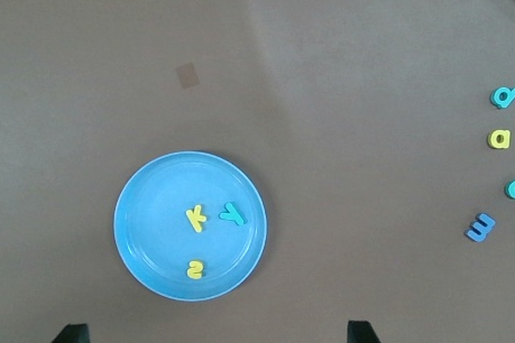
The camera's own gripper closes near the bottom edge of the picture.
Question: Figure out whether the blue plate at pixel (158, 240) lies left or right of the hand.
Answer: Left, that's it.

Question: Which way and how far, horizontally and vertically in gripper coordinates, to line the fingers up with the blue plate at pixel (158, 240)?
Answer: Move the gripper 4.3 inches to the left and 2.9 inches down.

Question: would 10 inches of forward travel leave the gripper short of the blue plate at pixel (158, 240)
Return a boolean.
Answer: True

